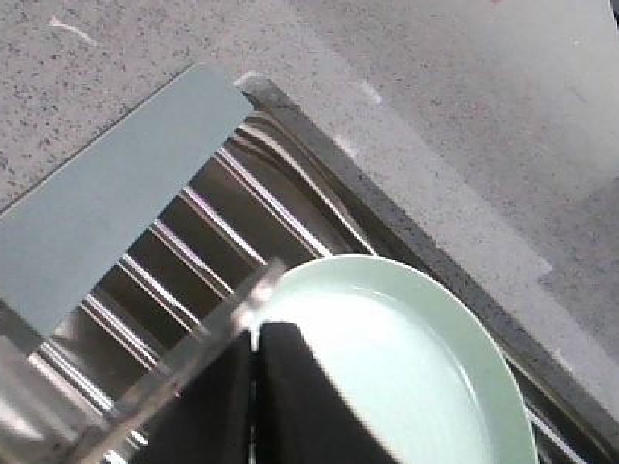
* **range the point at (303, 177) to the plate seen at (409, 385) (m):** 0.13
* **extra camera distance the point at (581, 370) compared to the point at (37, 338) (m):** 0.26
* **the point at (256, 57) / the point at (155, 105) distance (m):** 0.13
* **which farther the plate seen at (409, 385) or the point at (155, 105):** plate seen at (409, 385)
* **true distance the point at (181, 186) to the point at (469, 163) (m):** 0.30
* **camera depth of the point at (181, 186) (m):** 0.32
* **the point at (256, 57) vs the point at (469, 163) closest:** point at (256, 57)
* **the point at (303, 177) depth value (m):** 0.43
